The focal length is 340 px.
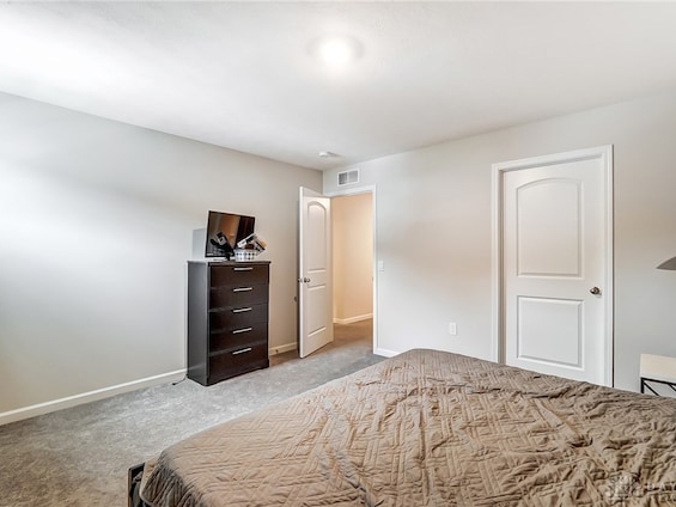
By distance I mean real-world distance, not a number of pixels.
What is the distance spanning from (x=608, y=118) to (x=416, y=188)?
1802 mm

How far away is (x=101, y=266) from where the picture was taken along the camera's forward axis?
120 inches

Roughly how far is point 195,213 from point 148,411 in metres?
1.90

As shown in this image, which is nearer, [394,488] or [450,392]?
[394,488]

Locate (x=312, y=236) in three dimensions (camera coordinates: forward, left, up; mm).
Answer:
(4363, 310, 223)

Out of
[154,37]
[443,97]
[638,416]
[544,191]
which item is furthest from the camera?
[544,191]

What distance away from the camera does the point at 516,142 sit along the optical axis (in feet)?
10.2

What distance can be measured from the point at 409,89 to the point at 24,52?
2390 millimetres

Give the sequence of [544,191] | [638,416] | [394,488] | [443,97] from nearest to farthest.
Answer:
[394,488]
[638,416]
[443,97]
[544,191]

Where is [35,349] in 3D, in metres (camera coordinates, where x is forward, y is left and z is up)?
(2.76, 2.34, -0.75)

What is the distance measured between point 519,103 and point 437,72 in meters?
0.90

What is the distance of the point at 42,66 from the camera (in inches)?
88.9

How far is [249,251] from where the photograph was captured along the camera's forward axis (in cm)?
375

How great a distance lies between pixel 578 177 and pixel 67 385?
4.63 m

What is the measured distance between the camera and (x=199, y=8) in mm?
1671

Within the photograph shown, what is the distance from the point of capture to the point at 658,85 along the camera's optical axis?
89.4 inches

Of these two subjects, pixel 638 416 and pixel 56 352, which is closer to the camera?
pixel 638 416

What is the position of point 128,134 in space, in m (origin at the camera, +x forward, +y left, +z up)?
(3.21, 1.91, 1.09)

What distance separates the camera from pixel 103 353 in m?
3.08

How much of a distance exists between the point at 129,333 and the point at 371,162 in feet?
10.5

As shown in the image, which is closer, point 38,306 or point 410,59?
point 410,59

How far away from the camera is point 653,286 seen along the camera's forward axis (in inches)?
95.1

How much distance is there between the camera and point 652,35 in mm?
1752
